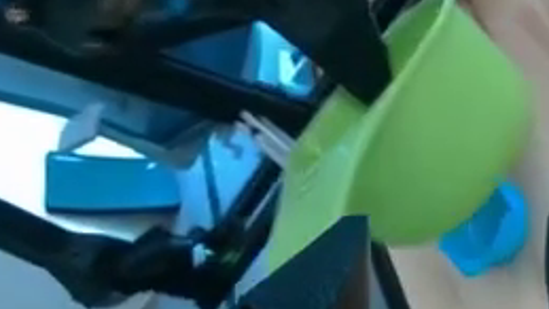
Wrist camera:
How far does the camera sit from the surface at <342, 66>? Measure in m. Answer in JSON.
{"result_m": 0.250}
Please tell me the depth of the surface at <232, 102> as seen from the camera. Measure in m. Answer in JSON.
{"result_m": 0.636}
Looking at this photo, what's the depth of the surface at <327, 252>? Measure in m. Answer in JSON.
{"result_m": 0.089}
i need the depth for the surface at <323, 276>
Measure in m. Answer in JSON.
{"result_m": 0.081}
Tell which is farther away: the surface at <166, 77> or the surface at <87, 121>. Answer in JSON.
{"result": "surface at <87, 121>"}
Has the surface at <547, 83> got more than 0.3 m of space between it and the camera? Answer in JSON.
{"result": true}
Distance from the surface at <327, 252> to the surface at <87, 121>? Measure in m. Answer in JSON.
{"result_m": 1.880}
